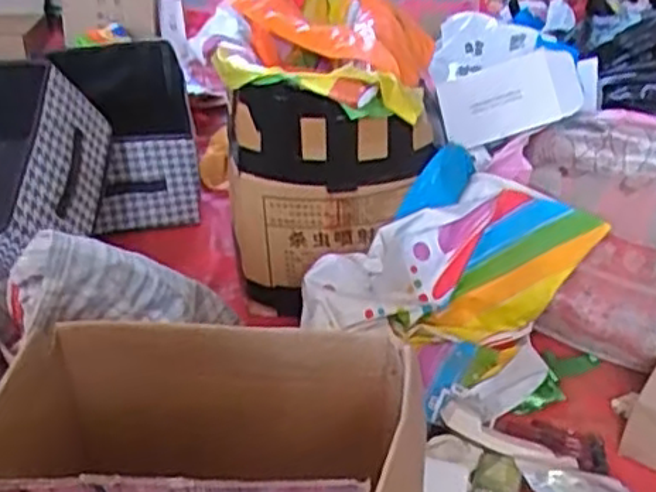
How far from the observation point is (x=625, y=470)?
106.0cm

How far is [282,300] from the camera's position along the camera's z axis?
130.3 cm

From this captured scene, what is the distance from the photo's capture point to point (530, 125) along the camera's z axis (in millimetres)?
1304

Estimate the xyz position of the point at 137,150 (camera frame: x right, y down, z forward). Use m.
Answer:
(-0.360, -0.181, 1.545)

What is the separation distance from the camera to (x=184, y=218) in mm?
1568

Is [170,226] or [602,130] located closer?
[602,130]

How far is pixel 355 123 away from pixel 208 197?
66.5 cm

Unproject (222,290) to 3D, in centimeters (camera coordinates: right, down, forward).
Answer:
(-17.8, 7.5, 137.3)

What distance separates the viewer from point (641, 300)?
111.3 centimetres

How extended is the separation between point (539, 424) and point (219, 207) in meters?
0.835

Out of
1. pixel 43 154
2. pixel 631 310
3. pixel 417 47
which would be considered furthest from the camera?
pixel 417 47

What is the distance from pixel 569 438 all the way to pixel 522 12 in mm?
1395

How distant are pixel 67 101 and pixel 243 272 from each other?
381mm

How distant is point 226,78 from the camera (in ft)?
3.991

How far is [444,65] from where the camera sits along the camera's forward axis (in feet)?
5.513

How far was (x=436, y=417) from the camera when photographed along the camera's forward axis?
3.398ft

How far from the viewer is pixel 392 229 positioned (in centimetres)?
119.2

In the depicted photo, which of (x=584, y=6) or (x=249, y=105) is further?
(x=584, y=6)

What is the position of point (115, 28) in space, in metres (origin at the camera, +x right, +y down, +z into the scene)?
(-0.577, -0.589, 2.218)

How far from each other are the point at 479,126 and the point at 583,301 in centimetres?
34.9

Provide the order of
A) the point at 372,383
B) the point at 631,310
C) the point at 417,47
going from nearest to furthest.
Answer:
the point at 372,383 → the point at 631,310 → the point at 417,47

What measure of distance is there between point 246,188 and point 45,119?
341 mm

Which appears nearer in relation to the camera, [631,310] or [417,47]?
[631,310]
